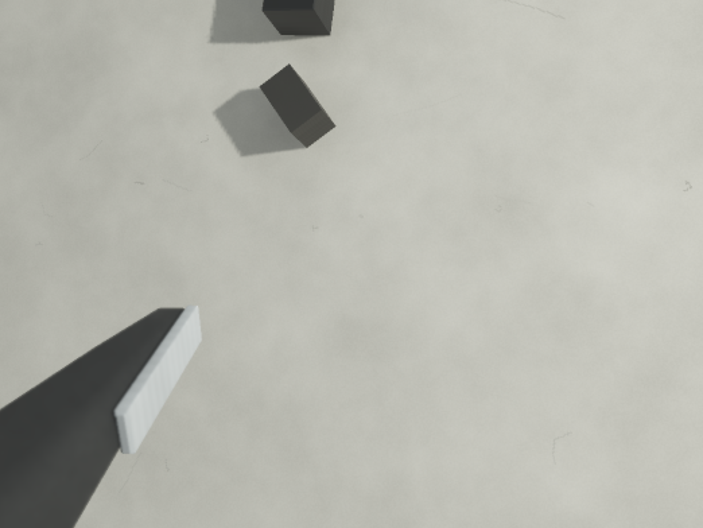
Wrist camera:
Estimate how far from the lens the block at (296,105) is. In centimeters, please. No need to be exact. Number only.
31

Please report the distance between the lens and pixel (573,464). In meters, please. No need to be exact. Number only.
0.28

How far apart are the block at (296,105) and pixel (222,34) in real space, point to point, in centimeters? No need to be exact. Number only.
8

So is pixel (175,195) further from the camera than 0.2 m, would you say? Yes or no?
Yes.

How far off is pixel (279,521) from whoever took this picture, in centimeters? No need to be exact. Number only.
31

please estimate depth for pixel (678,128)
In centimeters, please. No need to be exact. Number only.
29

